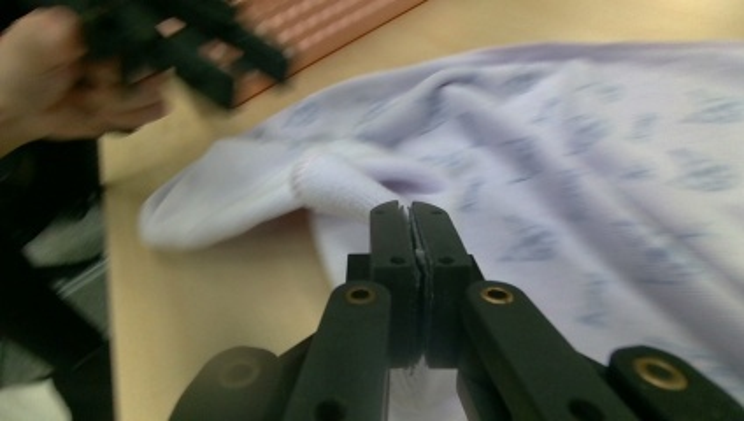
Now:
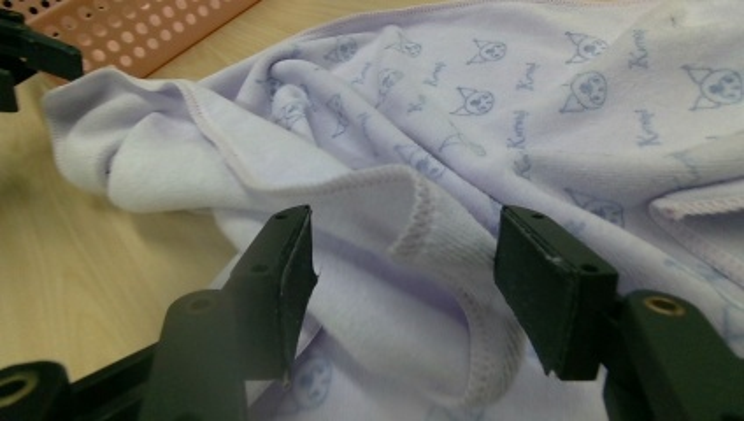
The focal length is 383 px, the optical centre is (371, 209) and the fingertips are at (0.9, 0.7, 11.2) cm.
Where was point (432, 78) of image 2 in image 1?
[637, 130]
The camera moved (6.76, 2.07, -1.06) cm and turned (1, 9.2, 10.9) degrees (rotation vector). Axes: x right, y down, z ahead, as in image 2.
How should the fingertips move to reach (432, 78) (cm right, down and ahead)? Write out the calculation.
Same point in image 1: (637, 130)
Lens distortion: small
Without the rotation = (637, 130) rotated by (-1, -9.2, -10.9) degrees = (537, 105)
Shift in x = 537 - 432 = 105 px
Pixels from centre = 537 - 371 = 166 px
Depth = (focal length * move right - pixels from centre * move ahead) / shift = (383 * 6.76 - 166 * (-1.06)) / 105 = (2589.08 - (-175.96)) / 105 = 2765.04 / 105 = 26.3 cm
Right of the camera = (x - centre x) * depth / focal length = (432 - 371) * 26.3 / 383 = 4.2 cm
Down from the camera = (y - centre y) * depth / focal length = (78 - 209) * 26.3 / 383 = -9.0 cm
From the fingertips = (right, down, depth) - fingertips = (4.2, -9.0, 26.3) - (0.9, 0.7, 11.2) = (3.3, -9.7, 15.1) cm
Would the fingertips close on that exact spot? no
